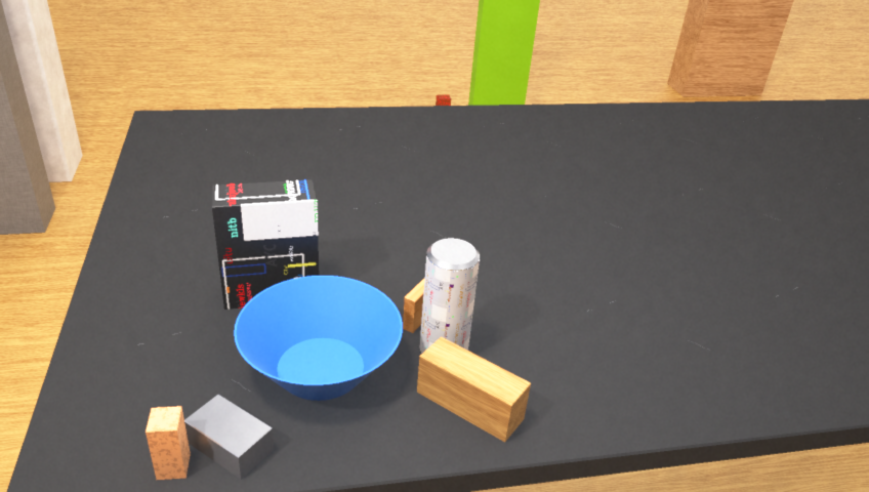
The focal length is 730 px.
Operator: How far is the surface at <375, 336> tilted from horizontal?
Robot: 57 deg
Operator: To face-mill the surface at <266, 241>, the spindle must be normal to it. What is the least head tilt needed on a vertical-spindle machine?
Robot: 90 deg
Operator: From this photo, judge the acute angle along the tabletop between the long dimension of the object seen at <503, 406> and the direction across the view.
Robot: 35 deg
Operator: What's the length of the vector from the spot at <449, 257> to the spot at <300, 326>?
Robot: 0.192 metres
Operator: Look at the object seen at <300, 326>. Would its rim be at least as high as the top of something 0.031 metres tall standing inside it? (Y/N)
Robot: Y
